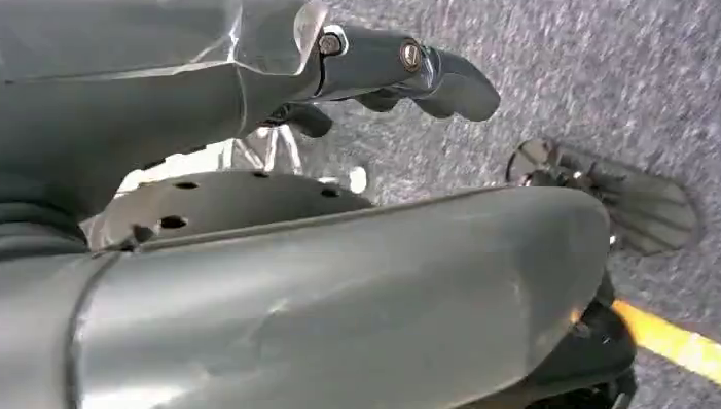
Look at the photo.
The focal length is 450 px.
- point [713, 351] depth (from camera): 50 centimetres.
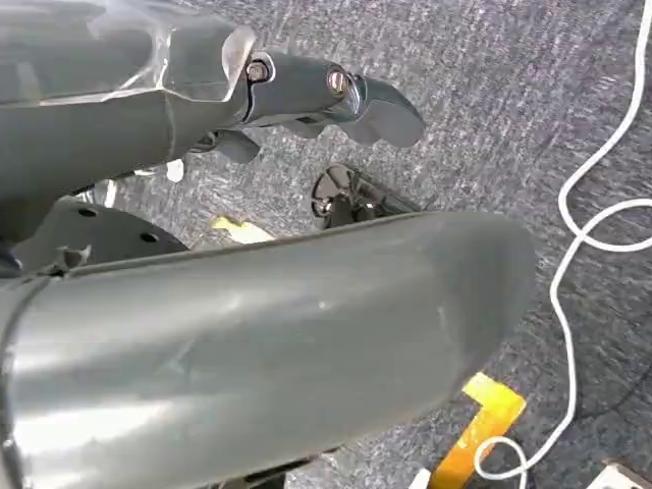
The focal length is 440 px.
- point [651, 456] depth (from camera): 57 centimetres.
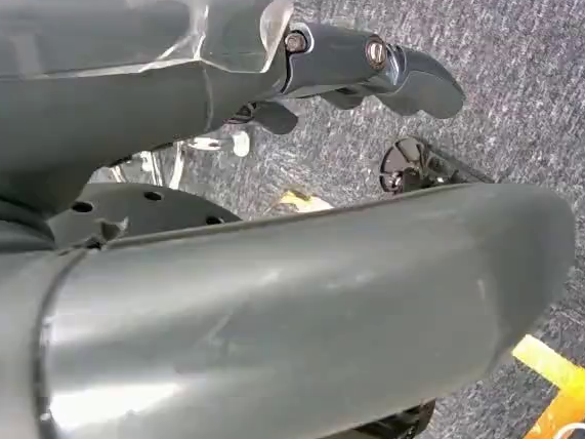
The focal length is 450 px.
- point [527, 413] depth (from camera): 62 centimetres.
